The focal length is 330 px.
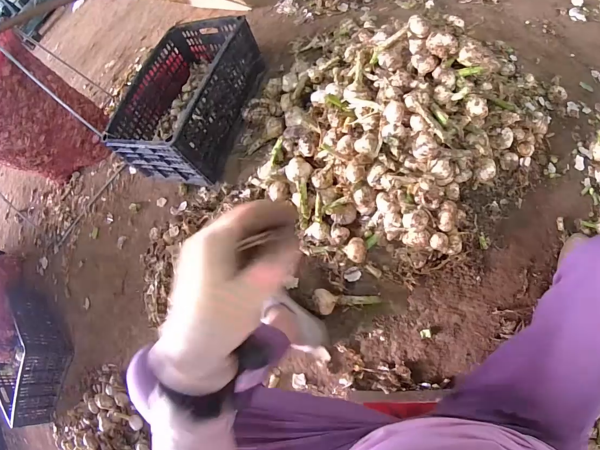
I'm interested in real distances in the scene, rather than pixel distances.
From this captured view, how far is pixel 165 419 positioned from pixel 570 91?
3.819 feet

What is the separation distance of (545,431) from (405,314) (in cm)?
42.3

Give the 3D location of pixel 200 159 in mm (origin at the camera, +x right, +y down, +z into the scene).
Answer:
(-251, -160, 790)

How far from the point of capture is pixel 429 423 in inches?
11.32

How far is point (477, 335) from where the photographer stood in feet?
1.935

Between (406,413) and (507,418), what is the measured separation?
0.547ft

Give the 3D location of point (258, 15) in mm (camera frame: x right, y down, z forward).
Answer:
(-207, -797, 1095)

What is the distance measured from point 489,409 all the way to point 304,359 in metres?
0.450

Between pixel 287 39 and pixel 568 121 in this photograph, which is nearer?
pixel 568 121

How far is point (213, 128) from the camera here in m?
0.823

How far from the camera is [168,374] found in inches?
8.07

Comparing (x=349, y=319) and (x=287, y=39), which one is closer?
(x=349, y=319)

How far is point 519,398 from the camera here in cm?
26.8

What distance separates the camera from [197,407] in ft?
0.672

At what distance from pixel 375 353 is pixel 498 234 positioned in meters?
0.380

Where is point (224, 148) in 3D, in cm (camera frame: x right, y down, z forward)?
(-21.0, -20.4, 87.1)

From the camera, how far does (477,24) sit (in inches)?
32.57

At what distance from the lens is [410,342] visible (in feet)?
2.060

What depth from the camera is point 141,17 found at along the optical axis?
4.613ft

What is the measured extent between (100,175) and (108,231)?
0.229m
